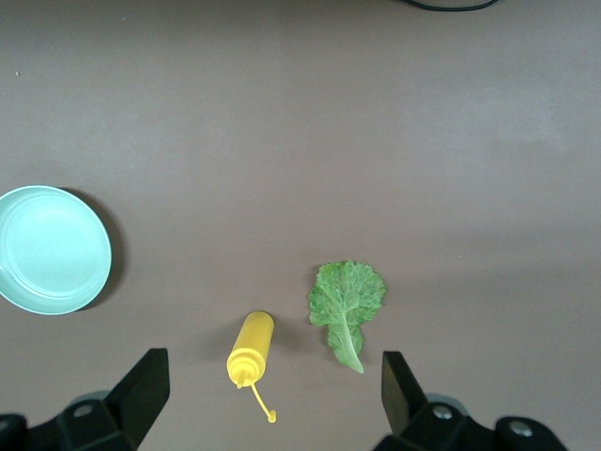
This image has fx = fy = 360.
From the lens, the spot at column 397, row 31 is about 516 mm away.
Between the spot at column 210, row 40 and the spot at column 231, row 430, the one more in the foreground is the spot at column 210, row 40.
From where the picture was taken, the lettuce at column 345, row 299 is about 551 mm away.
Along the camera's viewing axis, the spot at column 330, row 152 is 540 mm out.
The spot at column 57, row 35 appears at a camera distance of 522 mm.
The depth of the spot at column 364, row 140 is 537 mm.
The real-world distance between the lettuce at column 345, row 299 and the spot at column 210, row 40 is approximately 427 mm.
